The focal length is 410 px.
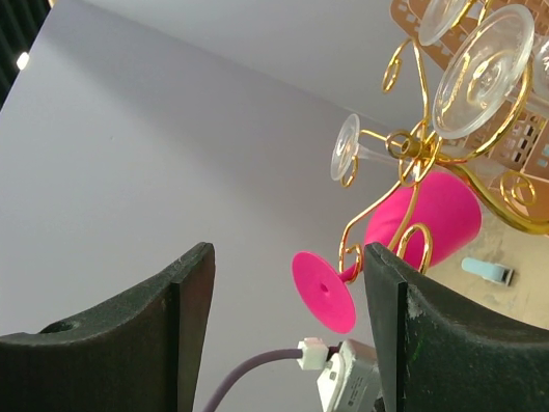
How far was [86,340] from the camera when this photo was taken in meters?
0.064

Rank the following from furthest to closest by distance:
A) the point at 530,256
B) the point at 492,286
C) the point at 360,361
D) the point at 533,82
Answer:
the point at 492,286, the point at 530,256, the point at 360,361, the point at 533,82

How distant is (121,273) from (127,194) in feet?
0.540

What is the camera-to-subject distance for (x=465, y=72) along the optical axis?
0.707 ft

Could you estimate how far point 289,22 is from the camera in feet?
2.785

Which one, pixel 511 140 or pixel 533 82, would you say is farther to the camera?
pixel 511 140

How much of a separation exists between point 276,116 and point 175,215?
0.342 metres

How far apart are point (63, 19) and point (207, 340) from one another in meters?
0.784

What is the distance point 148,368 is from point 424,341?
0.056 m

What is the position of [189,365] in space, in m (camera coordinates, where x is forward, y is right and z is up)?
(0.113, -0.024, -0.044)

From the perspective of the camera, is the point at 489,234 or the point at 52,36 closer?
the point at 489,234

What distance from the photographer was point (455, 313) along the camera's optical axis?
0.081 m

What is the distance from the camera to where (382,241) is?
1.147 ft

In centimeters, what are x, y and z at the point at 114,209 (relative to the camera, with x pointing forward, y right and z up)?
(85.2, -32.9, -0.6)

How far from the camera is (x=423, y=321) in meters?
0.082

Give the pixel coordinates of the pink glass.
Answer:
(421, 219)

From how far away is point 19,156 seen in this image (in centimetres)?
84.2

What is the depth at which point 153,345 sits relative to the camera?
0.279ft
